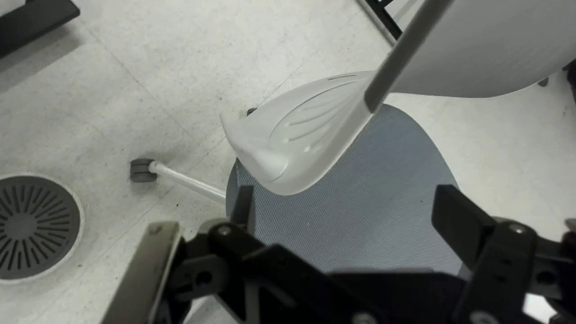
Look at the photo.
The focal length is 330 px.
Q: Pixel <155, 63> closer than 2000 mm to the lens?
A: Yes
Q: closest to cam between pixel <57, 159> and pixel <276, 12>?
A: Pixel <57, 159>
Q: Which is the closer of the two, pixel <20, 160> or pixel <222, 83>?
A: Pixel <20, 160>
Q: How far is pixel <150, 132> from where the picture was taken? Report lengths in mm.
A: 926 mm
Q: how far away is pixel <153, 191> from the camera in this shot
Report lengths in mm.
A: 899 mm
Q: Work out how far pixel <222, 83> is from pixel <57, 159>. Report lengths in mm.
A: 499 mm
